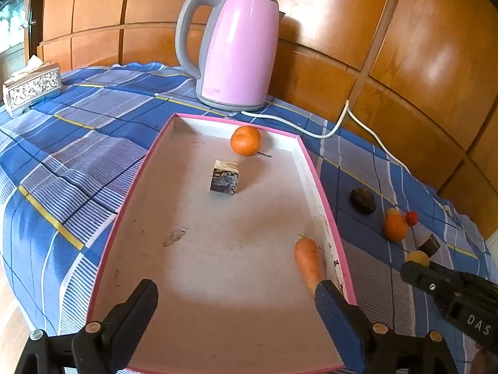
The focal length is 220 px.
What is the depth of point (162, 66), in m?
0.53
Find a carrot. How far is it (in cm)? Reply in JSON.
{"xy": [306, 252], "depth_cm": 17.6}
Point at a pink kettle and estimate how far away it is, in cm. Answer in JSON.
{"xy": [232, 73], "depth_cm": 32.0}
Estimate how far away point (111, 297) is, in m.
0.14
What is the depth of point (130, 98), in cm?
36.3
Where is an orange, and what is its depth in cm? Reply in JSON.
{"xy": [246, 138], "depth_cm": 25.6}
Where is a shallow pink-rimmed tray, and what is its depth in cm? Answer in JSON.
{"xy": [236, 315], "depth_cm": 15.0}
